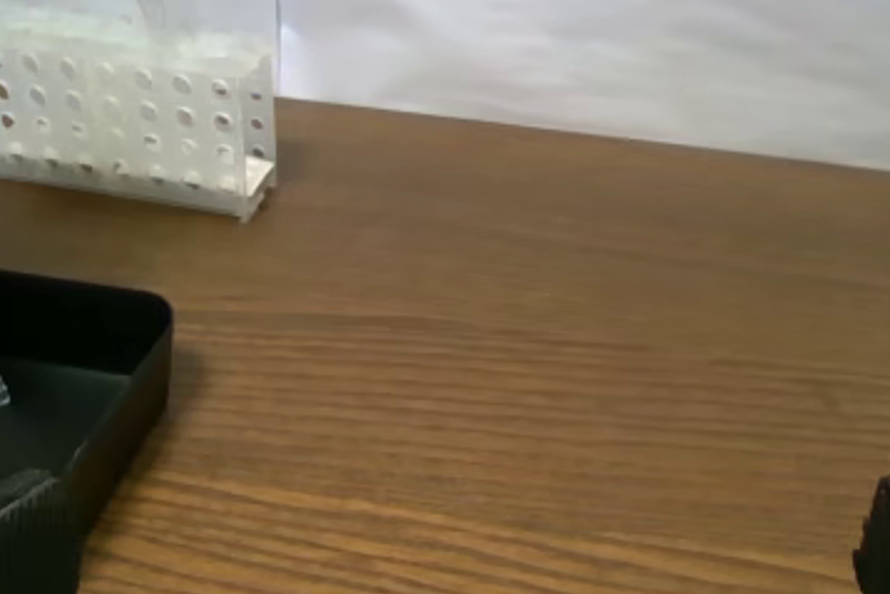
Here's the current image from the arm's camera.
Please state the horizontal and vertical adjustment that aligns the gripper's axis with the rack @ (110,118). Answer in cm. Move the gripper 21.3 cm to the left and 7.0 cm down.
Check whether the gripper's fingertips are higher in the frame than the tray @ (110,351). No.
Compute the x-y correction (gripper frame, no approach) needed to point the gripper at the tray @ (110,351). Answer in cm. To center the tray @ (110,351) on the tool axis, the gripper moves 16.0 cm to the left and 12.4 cm down.
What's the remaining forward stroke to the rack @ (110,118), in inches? Something like 14.9 in.
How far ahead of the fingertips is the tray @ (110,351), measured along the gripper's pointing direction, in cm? Around 22.0 cm forward.
